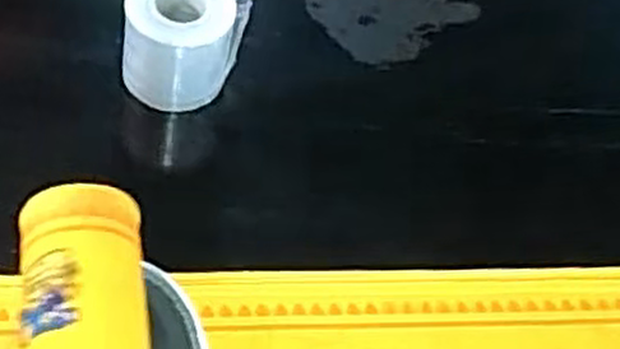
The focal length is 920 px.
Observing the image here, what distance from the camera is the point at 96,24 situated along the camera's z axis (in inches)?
23.79

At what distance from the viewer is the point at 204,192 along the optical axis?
0.601m

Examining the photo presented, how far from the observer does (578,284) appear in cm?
54.3

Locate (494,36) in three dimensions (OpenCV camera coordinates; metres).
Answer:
(0.123, -0.096, 0.662)

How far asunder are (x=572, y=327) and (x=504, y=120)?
0.496ft

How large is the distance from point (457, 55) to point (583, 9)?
0.108 m

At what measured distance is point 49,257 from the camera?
42.4 centimetres

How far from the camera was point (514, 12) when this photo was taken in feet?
2.223

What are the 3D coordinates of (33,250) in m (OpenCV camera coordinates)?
(-0.133, 0.038, 0.435)

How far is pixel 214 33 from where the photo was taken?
53.0 cm

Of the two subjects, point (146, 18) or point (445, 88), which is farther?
point (445, 88)

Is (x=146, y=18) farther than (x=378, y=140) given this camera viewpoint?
No

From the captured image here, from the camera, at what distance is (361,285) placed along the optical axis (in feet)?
1.701

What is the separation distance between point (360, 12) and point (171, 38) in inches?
6.60

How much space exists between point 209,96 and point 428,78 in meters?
0.153

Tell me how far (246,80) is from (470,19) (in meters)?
0.169

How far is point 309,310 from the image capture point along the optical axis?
503mm

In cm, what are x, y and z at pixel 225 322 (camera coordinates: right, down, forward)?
(-4.5, 7.8, 48.9)

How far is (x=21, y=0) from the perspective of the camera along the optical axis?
63.3 cm

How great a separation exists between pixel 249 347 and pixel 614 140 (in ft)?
0.931
